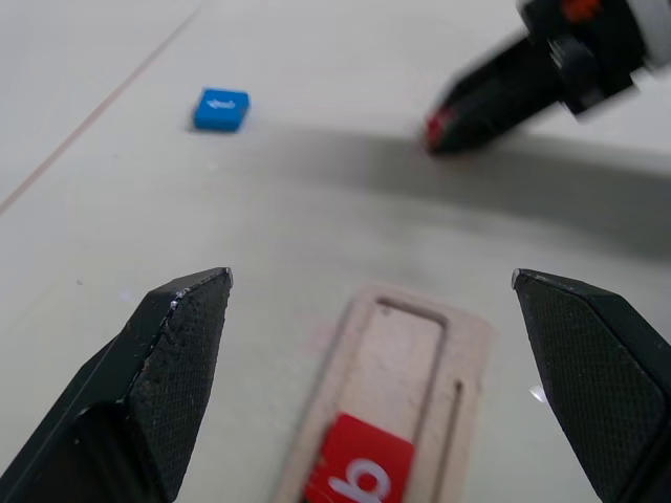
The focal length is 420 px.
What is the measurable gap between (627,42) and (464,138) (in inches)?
3.24

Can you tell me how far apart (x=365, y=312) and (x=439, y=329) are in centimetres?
3.2

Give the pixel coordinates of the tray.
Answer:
(466, 345)

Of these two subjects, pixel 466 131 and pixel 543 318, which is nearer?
pixel 543 318

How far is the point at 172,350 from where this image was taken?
6.9cm

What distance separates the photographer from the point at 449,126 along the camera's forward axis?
0.228 m

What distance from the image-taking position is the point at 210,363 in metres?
0.086

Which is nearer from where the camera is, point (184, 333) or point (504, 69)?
point (184, 333)

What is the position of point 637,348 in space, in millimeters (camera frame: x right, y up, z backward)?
(47, -15, -63)

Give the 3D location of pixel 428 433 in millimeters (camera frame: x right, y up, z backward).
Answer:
(34, -66, -152)

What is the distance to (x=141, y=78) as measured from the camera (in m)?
0.279

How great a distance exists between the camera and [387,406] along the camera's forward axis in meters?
0.159

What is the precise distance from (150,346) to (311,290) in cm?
12.4

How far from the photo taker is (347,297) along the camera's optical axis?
18.5 centimetres

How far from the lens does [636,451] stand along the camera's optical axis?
0.061m

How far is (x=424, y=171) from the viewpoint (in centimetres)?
23.0

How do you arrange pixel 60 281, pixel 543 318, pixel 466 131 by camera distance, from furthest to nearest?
pixel 466 131, pixel 60 281, pixel 543 318

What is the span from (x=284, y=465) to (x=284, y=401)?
22 millimetres
